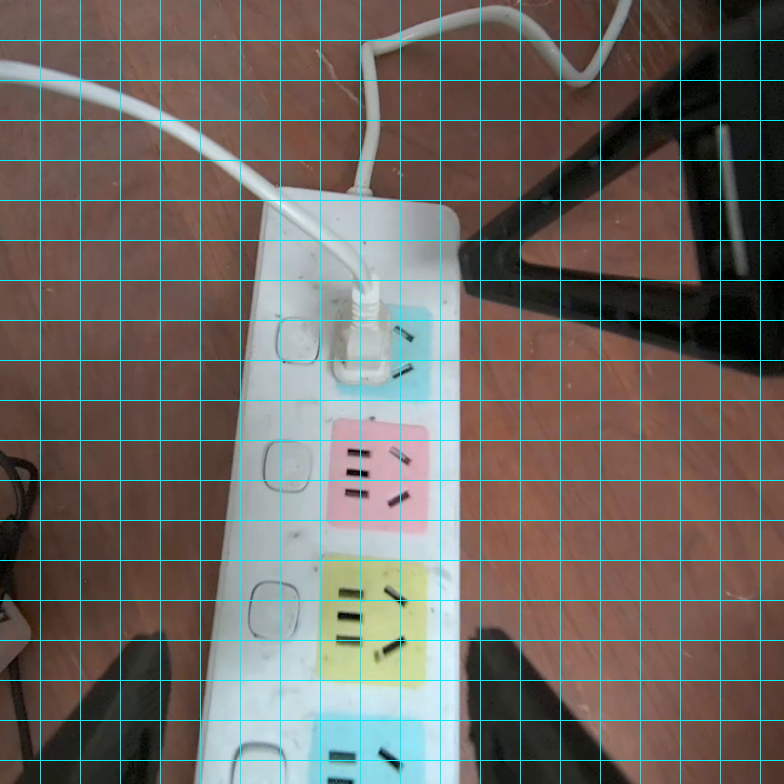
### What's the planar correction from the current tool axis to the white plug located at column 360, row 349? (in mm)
right 11; up 4

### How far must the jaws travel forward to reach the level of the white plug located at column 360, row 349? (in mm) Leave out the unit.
93

